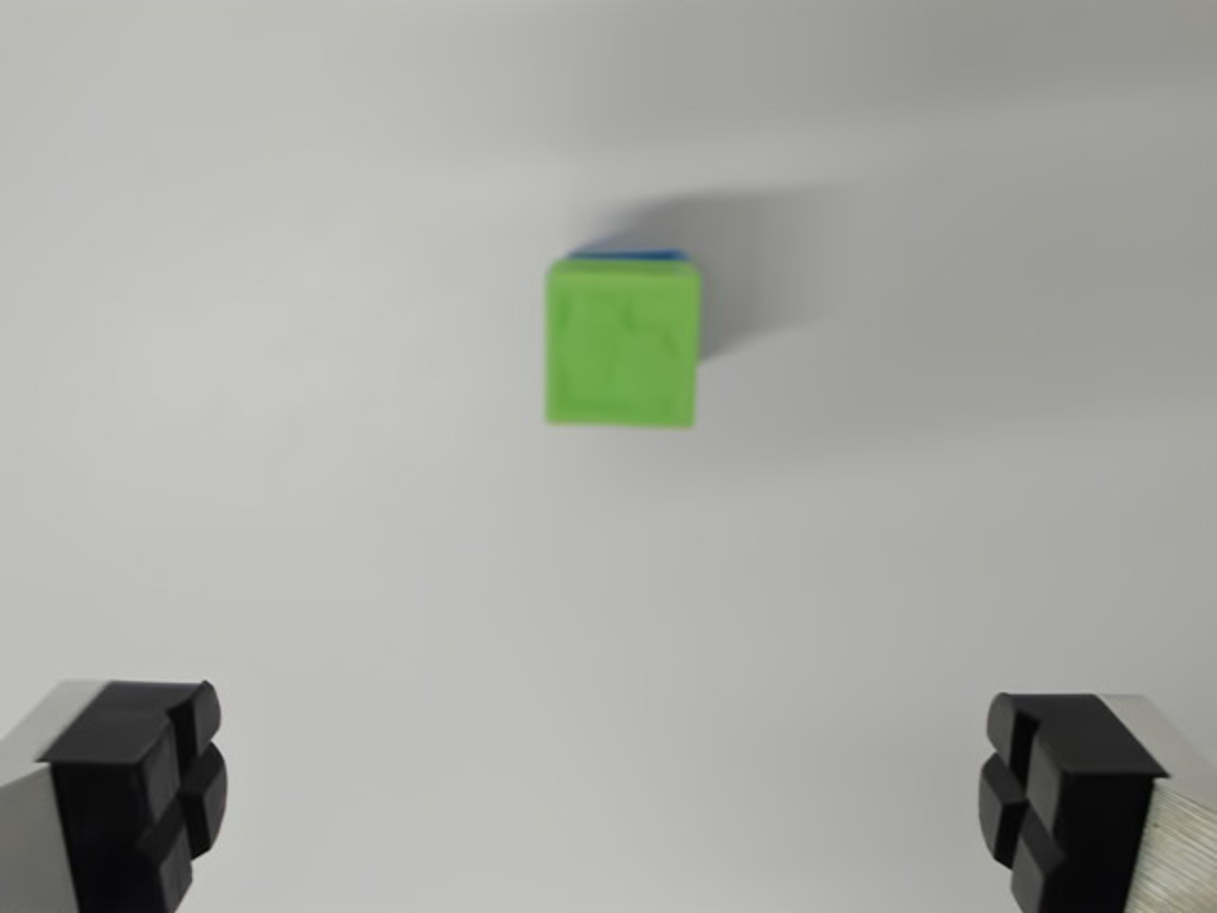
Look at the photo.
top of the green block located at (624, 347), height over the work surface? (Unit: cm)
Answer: Approx. 10.3 centimetres
